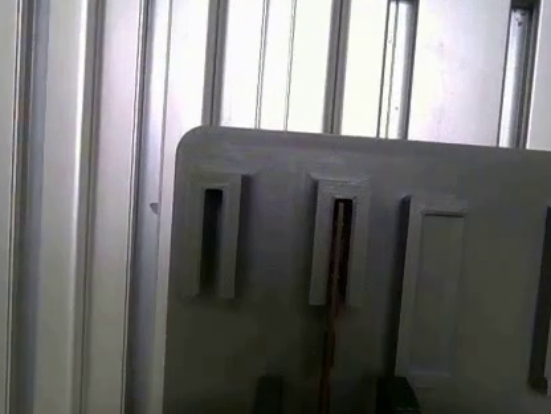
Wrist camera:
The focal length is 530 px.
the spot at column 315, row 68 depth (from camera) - 171mm
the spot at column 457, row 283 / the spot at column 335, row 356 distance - 44mm
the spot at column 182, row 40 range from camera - 173mm
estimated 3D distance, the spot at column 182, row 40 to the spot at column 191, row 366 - 105mm
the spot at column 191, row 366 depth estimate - 166mm
